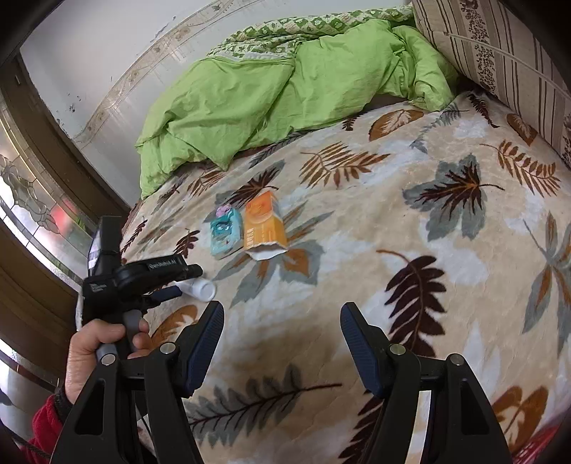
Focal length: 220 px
Tell me the distance from the viewpoint to the spot at pixel (197, 310).
The spot at pixel (197, 310) sits about 10.8 inches away.
The spot at pixel (220, 144) or the spot at pixel (450, 261): which one is nearer the camera?
The spot at pixel (450, 261), it seems.
3 inches — is the spot at pixel (352, 382) closer than that to the camera? True or false?
False.
Please determine whether the spot at pixel (461, 196) is closer to the camera than the spot at pixel (350, 119). True or false?
True.
